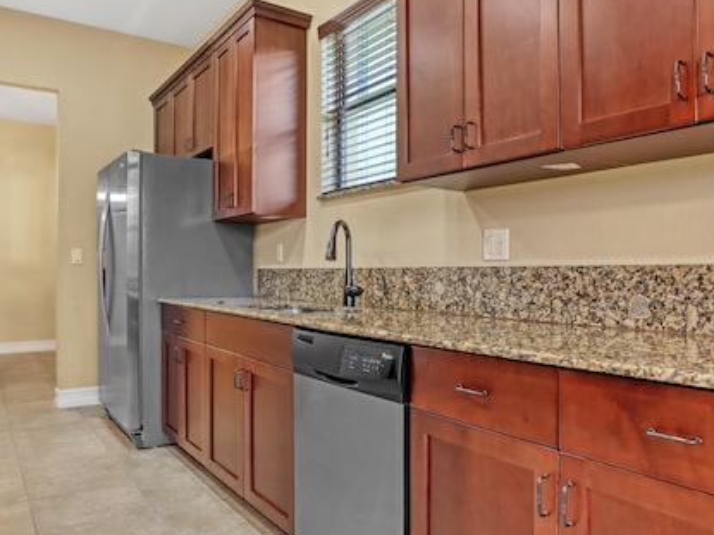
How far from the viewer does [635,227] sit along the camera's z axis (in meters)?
1.73

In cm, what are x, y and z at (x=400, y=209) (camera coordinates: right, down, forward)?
(19, -26, 270)

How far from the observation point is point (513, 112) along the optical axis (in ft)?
5.58

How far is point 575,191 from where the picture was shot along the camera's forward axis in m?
1.91

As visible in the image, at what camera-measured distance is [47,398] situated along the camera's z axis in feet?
16.3

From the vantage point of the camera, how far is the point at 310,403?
2038 millimetres

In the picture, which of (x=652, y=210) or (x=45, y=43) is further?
(x=45, y=43)

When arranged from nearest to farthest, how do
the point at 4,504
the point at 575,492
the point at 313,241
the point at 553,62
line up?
the point at 575,492 < the point at 553,62 < the point at 4,504 < the point at 313,241

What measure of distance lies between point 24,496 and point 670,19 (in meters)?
3.15

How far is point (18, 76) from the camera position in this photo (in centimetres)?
454

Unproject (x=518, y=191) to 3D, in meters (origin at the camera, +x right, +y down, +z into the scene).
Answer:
(0.57, -0.26, 2.11)

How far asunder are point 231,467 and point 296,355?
0.93 metres

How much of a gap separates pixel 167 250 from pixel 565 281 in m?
2.52

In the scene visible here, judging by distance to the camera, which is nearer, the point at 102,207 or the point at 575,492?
the point at 575,492

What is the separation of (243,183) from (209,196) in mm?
502

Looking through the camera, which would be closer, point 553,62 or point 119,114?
point 553,62

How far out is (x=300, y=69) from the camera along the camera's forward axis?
3.42 m

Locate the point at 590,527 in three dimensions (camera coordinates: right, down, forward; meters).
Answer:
(0.45, 0.50, 1.16)

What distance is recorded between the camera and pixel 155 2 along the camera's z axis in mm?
4341

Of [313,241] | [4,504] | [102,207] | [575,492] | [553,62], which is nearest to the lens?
[575,492]

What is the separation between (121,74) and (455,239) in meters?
3.71

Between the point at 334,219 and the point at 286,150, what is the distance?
0.53 meters

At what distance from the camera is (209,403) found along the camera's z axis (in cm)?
299
